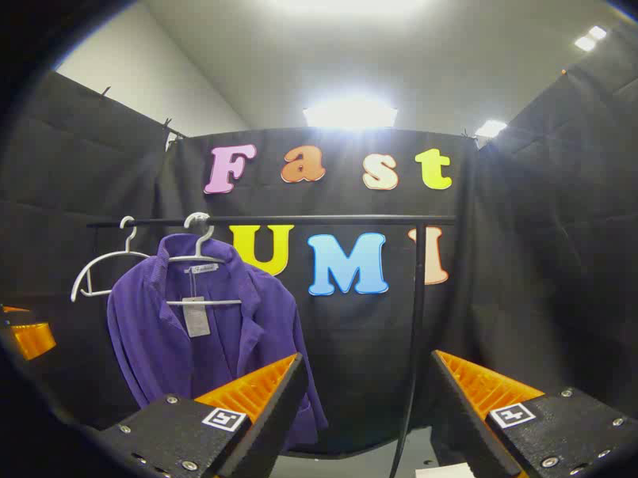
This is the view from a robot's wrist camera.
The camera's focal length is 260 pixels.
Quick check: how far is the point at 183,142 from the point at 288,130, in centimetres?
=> Around 69.9cm, point to point.
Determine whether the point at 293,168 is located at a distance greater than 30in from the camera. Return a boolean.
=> true
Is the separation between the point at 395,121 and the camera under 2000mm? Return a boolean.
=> false
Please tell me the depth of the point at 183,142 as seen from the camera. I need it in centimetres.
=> It's about 134.7cm away.
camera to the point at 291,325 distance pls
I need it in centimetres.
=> Its depth is about 53.6cm.
